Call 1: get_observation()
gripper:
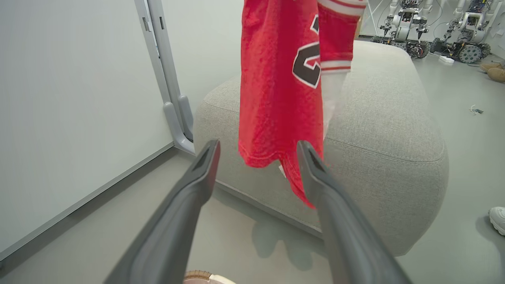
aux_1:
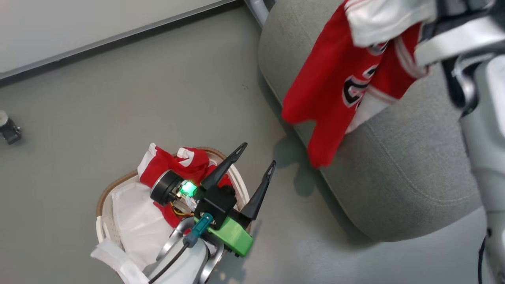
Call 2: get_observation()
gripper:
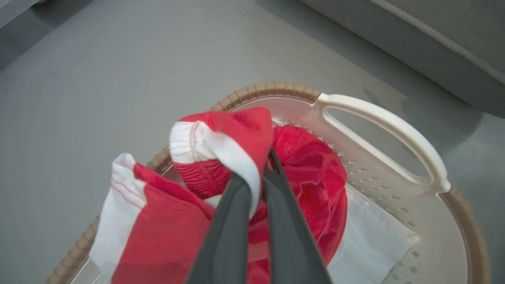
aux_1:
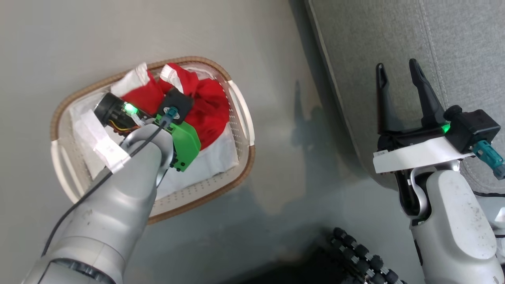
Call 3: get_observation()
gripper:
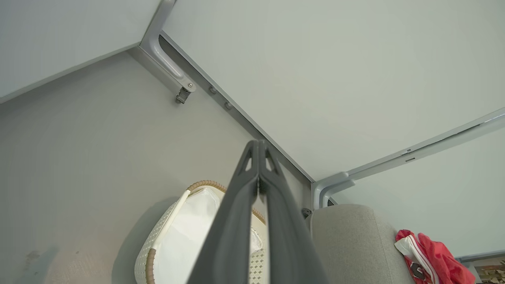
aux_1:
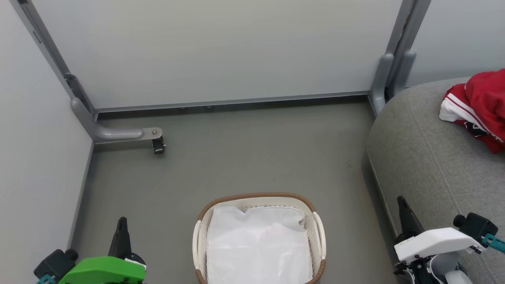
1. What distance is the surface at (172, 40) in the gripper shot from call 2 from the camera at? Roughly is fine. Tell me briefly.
Close to 362mm.
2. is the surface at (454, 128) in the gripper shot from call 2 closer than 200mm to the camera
No
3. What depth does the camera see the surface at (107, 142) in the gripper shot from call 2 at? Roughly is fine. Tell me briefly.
About 308mm from the camera.
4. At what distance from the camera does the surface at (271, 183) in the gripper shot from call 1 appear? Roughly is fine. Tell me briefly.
Close to 442mm.
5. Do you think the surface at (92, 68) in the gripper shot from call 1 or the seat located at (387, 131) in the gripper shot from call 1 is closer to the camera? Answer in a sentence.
The seat located at (387, 131) in the gripper shot from call 1 is in front.
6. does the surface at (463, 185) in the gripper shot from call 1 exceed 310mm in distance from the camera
Yes
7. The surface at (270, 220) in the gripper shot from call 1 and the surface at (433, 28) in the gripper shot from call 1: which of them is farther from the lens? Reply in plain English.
Farther: the surface at (433, 28) in the gripper shot from call 1
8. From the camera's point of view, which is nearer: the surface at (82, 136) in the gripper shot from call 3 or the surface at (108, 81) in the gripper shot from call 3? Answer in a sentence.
The surface at (82, 136) in the gripper shot from call 3 is nearer the lens.
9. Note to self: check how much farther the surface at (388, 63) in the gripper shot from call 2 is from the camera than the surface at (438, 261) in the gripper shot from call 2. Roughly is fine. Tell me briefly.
Close to 232mm.
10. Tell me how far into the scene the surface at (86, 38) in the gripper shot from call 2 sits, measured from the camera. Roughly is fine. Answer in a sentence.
It's roughly 353mm from the lens.
